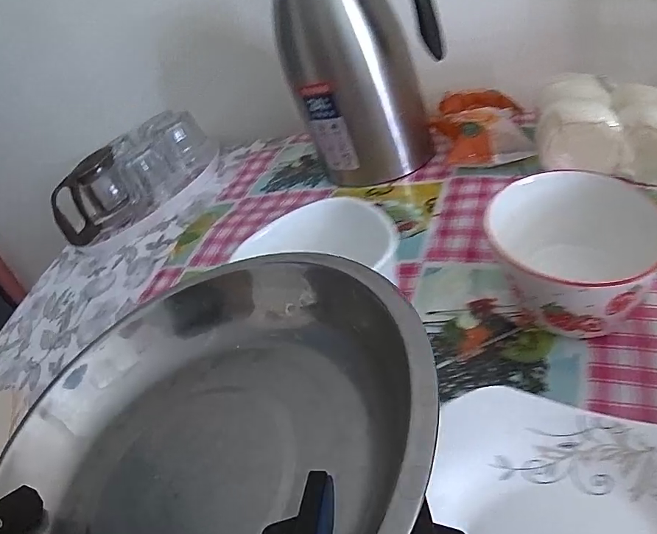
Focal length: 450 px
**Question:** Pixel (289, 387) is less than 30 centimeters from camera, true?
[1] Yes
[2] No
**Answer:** 1

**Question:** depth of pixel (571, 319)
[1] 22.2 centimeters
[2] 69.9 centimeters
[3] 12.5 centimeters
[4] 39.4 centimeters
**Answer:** 1

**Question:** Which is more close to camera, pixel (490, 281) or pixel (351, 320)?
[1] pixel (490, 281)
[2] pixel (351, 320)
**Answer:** 2

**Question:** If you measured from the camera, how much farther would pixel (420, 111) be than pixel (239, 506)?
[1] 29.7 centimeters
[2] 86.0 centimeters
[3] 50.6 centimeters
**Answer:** 1

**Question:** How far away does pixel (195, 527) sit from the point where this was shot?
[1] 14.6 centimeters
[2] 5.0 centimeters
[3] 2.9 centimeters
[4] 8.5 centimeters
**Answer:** 1

